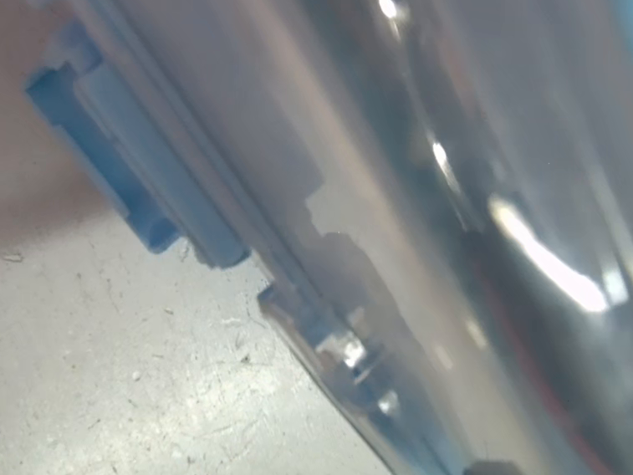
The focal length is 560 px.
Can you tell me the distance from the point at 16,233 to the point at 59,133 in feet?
0.084

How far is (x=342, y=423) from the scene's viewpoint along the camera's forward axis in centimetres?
18.6

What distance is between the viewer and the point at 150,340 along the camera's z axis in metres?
0.157

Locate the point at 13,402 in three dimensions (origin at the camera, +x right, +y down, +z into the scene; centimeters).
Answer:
(-7.8, 4.0, 14.7)

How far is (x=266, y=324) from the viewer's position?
0.168 m

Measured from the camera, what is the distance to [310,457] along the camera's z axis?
184 millimetres

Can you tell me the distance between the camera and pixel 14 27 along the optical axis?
0.418 ft

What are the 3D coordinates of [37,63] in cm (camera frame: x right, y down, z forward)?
(-6.6, -3.9, 13.1)

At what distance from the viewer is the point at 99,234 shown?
0.145 m

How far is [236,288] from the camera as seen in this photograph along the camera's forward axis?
0.162m

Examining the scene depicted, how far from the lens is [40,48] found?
130 millimetres

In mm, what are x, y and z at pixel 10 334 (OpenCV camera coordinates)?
(-77, 23, 143)

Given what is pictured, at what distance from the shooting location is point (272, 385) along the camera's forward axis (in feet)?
0.570
